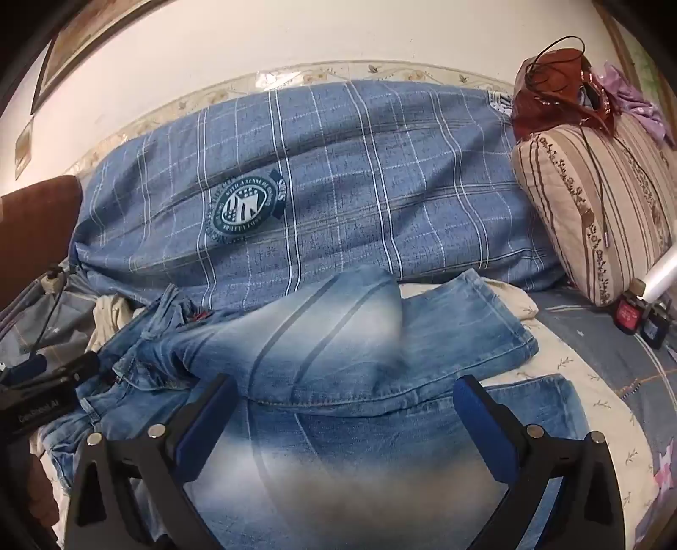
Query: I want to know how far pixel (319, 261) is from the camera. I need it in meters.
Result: About 0.423 meters from the camera.
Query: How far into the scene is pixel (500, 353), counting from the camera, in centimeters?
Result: Somewhere near 23.4 centimeters.
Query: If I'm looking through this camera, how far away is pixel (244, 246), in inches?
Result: About 16.4 inches.
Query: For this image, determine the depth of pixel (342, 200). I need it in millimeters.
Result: Approximately 422 millimeters.
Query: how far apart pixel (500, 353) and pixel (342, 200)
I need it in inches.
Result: Looks like 13.3 inches.
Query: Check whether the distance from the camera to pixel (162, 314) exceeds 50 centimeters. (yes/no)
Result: No.
